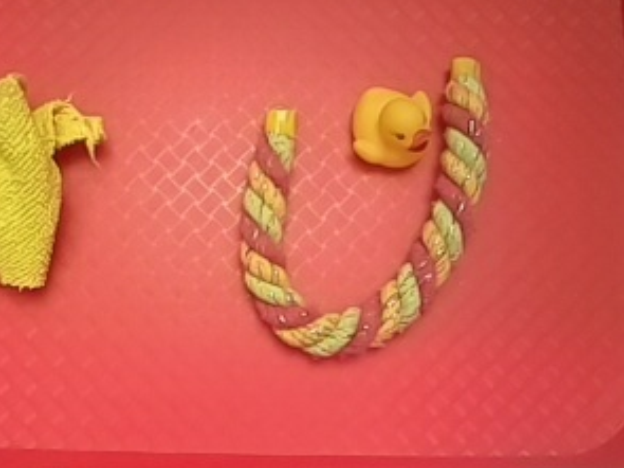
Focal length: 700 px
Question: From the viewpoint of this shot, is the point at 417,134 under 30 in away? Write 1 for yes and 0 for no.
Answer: 1

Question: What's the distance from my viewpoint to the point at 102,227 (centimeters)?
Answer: Its depth is about 28.4 cm.

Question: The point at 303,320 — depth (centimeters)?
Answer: 28.5 cm from the camera.

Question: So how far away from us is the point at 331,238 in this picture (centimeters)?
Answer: I'd estimate 29.8 cm.

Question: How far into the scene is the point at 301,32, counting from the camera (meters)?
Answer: It's about 0.310 m away.

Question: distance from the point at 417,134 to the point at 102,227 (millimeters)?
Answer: Approximately 135 mm.

